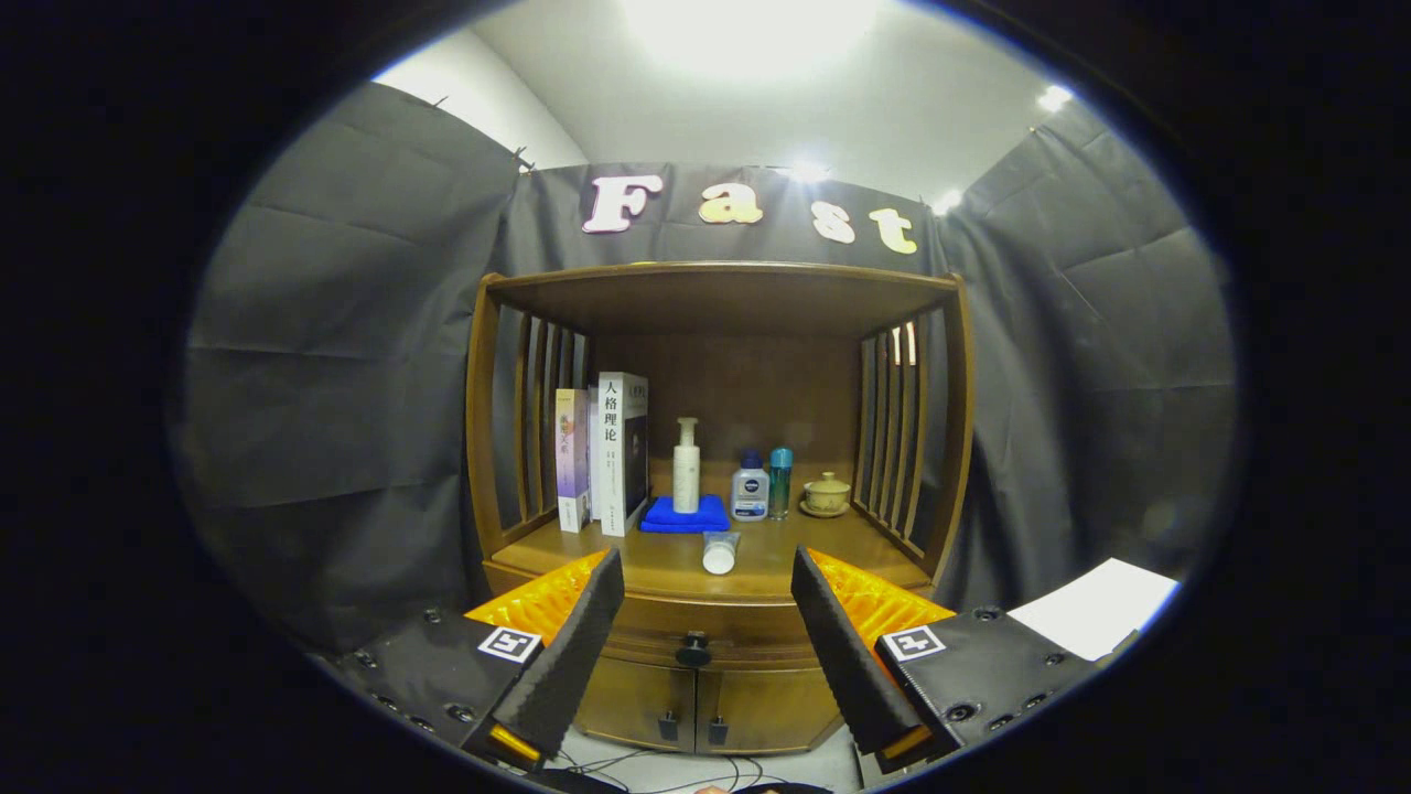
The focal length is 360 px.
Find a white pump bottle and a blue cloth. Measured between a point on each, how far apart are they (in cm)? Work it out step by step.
White pump bottle: pixel (688, 453), depth ≈ 57.9 cm
Blue cloth: pixel (664, 519), depth ≈ 52.4 cm
Difference across the image ≈ 11.6 cm
Depth difference = 57.9 - 52.4 = 5.5 cm
Straight-line distance = sqrt(difference across the image^2 + depth difference^2) = sqrt(11.6^2 + 5.5^2) = 12.8 cm
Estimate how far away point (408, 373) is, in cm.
69.2
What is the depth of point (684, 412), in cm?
68.6
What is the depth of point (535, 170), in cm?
106.7
